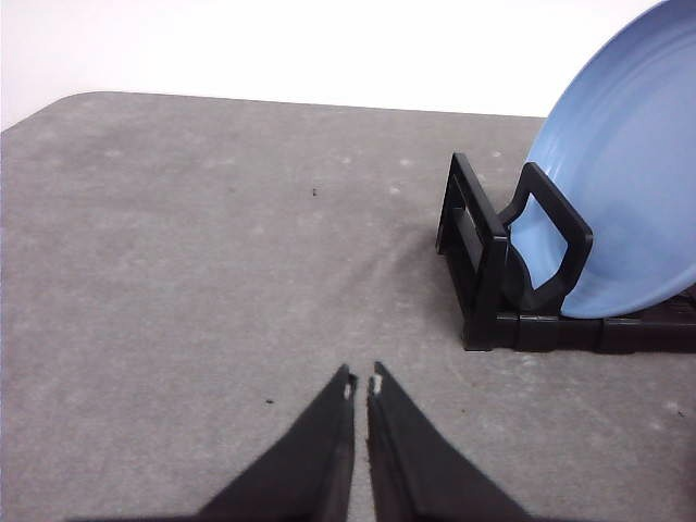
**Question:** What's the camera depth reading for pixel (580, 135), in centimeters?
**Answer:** The depth is 37.4 cm.

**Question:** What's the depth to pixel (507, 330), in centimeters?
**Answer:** Approximately 29.3 cm.

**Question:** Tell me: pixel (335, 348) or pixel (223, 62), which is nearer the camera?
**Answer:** Pixel (335, 348) is closer.

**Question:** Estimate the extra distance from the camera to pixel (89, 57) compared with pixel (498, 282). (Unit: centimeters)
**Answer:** Pixel (89, 57) is 39.6 cm farther back.

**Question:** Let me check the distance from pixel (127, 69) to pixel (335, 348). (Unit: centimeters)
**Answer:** Straight line: 58.0 cm.

